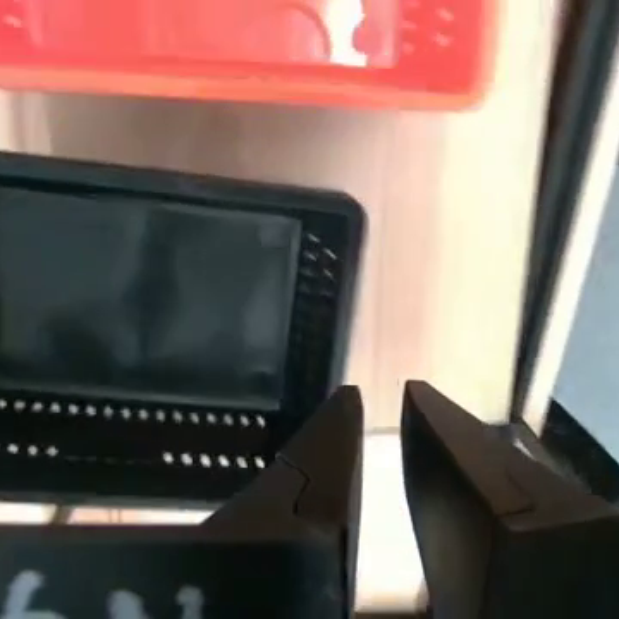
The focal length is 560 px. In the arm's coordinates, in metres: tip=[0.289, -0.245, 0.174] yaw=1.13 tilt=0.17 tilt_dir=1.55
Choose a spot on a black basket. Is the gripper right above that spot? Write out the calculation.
Black basket: pixel (76, 310)
Where the gripper would land: (295, 255)
Offset right in the picture ≈ -0.103 m
Offset up in the picture ≈ -0.024 m
Picture right, in the arm's axes = (cos(yaw), sin(yaw)) = (cos(1.13), sin(1.13)) = (0.427, 0.904)
Picture up, in the arm's axes = (-sin(yaw), cos(yaw)) = (-0.904, 0.427)
Move = offset right * picture right + offset up * picture up = -0.103 * (0.427, 0.904) + (-0.024) * (-0.904, 0.427) = (-0.022, -0.103) m
Target = tip + move = (0.289, -0.245) + (-0.022, -0.103) = (0.267, -0.348) m
Distance to move = sqrt((-0.022)^2 + (-0.103)^2) = 0.105 m
Lined up (within 0.02 m)? 0.105 >= 0.02, so no
